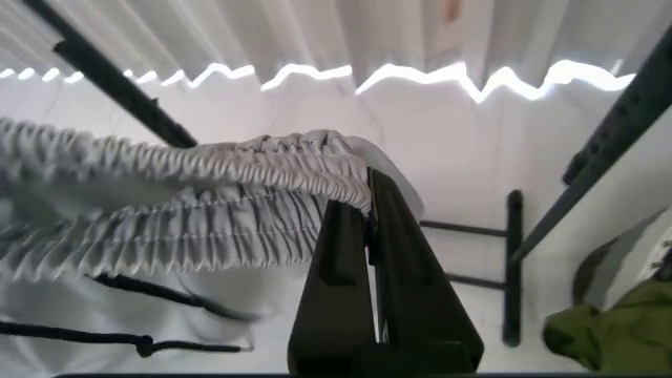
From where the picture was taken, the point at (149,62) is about 152.0 centimetres away.
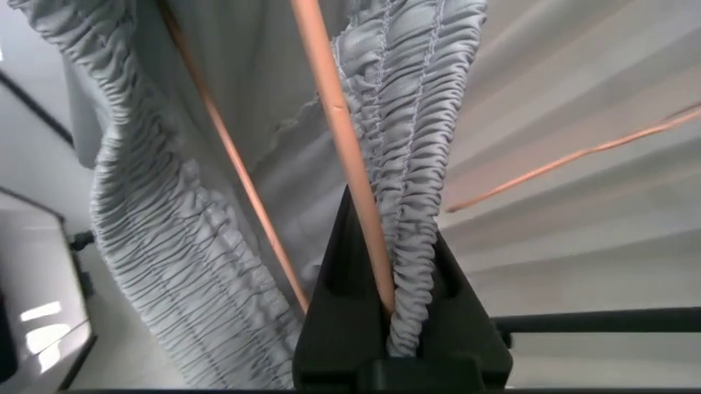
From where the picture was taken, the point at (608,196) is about 87.2 centimetres away.
